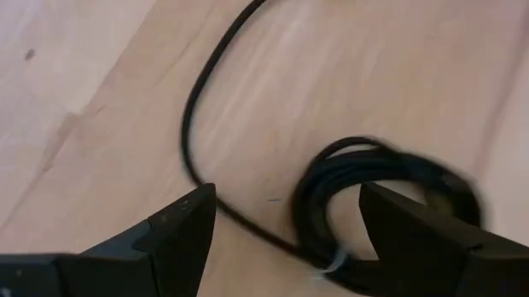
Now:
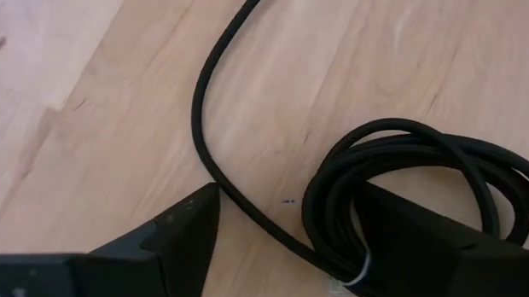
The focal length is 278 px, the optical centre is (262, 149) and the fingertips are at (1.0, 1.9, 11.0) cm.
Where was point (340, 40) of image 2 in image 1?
[322, 69]
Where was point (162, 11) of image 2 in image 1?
[174, 35]
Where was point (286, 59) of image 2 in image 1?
[276, 82]
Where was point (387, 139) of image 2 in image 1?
[358, 153]
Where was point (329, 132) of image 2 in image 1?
[311, 143]
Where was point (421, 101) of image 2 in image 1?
[388, 118]
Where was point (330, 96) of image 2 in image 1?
[313, 112]
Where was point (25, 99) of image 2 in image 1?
[48, 104]
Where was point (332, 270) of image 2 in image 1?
[315, 260]
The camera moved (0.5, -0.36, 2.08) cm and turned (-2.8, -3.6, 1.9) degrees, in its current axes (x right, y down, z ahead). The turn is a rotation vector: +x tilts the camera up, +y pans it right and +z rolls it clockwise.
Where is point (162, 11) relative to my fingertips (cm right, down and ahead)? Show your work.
In image 1: (174, 35)
Lens distortion: small
Without the rotation = (174, 35) rotated by (2.8, 3.6, -1.9) degrees = (187, 24)
Parallax in x = 187 - 162 = 25 px
Pixels from centre = 187 - 262 = -75 px
Depth = (focal length · move right - pixels from centre · move ahead) / parallax = (278 · 0.5 - (-75) · 2.08) / 25 = (139 - (-156)) / 25 = 295 / 25 = 11.8 cm
Right of the camera = (x - centre x) · depth / focal length = (162 - 262) · 11.8 / 278 = -4.2 cm
Down from the camera = (y - centre y) · depth / focal length = (11 - 149) · 11.8 / 278 = -5.9 cm
From the fingertips = (right, down, depth) - fingertips = (-4.2, -5.9, 11.8) - (1.0, 1.9, 11.0) = (-5.2, -7.8, 0.8) cm
Between the fingers? no
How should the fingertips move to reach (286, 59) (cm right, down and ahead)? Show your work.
In image 1: (276, 82)
Lens distortion: small
Without the rotation = (276, 82) rotated by (2.8, 3.6, -1.9) degrees = (291, 66)
Parallax in y = 66 - 59 = 7 px, too small to triangulate
Depth by eye ≈ 11.9 cm
Right of the camera = (x - centre x) · depth / focal length = (286 - 262) · 11.9 / 278 = 1.0 cm
Down from the camera = (y - centre y) · depth / focal length = (59 - 149) · 11.9 / 278 = -3.9 cm
From the fingertips = (right, down, depth) - fingertips = (1.0, -3.9, 11.9) - (1.0, 1.9, 11.0) = (0.0, -5.8, 0.9) cm
Between the fingers? no
